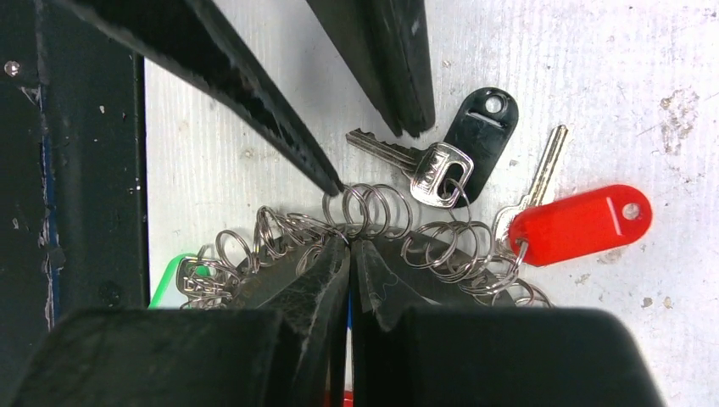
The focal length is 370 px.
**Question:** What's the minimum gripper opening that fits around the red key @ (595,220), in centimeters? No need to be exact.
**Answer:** 2 cm

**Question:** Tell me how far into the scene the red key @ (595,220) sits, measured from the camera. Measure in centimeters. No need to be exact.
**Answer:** 13 cm

